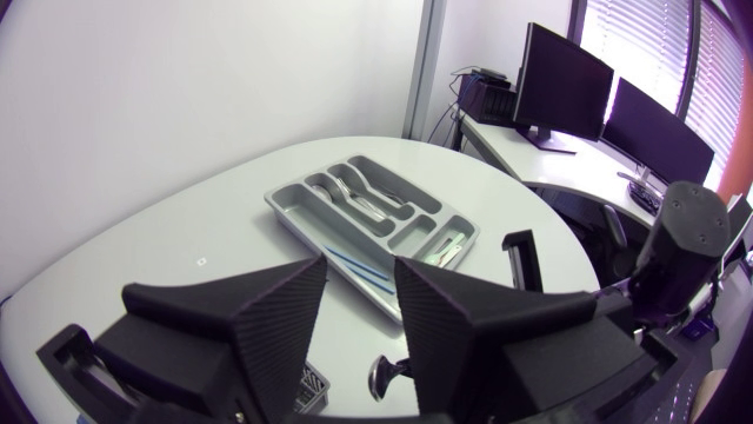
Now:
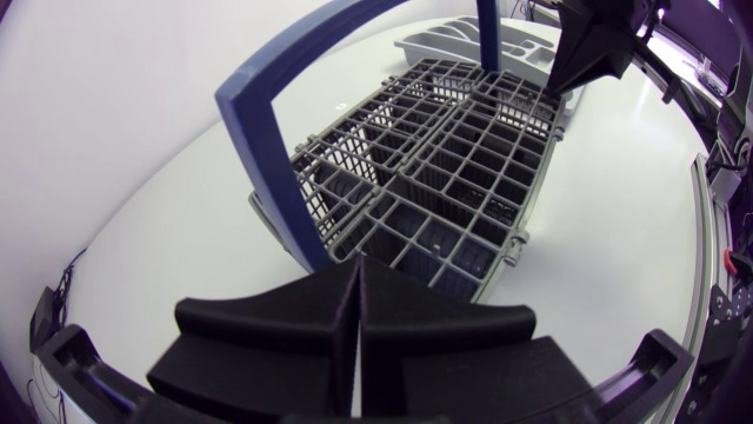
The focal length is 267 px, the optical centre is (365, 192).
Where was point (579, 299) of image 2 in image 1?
out of view
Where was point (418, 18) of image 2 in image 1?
[327, 132]
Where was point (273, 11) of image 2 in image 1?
[170, 125]
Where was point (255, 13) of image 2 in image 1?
[153, 126]
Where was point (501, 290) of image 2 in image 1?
out of view
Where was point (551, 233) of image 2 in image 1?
out of view
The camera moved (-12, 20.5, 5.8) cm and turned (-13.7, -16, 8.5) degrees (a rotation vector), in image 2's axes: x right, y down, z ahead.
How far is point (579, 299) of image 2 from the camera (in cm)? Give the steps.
Match in image 1: out of view, so can't triangulate
Estimated depth ≈ 16.9 cm
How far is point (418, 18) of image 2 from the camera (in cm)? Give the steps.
Match in image 1: (327, 132)
Lens distortion: too large to triangulate
Estimated depth ≈ 81.3 cm
